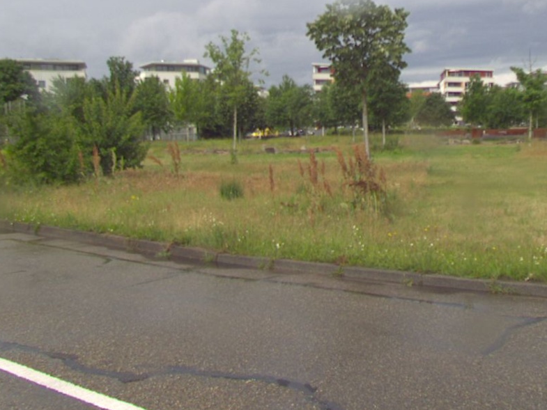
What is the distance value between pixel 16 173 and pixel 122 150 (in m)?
3.81

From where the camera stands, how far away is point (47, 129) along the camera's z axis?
59.6ft

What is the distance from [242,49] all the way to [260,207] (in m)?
18.3

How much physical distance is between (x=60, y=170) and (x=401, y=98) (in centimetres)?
2963

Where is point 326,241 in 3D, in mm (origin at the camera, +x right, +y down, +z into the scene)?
(674, 446, 8793)

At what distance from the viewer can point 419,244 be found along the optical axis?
28.7 feet

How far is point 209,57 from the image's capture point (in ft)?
95.4

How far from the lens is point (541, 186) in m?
16.2

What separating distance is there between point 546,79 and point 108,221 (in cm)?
3026

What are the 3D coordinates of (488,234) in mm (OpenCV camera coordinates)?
(2931, 387, 9423)

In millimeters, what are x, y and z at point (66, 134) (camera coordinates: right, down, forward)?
(-5694, -1896, 19241)

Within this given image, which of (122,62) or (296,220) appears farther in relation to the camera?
(122,62)

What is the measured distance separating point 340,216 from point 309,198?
217cm

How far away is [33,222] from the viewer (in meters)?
13.1

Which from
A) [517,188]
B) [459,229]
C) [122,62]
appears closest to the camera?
[459,229]

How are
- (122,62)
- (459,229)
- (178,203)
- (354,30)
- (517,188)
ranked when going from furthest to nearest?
1. (122,62)
2. (354,30)
3. (517,188)
4. (178,203)
5. (459,229)

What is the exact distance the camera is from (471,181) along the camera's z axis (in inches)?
693

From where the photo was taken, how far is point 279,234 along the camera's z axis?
995 centimetres

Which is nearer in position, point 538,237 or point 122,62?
point 538,237

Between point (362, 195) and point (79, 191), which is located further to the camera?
point (79, 191)

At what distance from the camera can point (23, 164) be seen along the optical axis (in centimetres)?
1788

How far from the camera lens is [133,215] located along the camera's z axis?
40.1 feet

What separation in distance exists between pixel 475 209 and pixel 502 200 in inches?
55.2
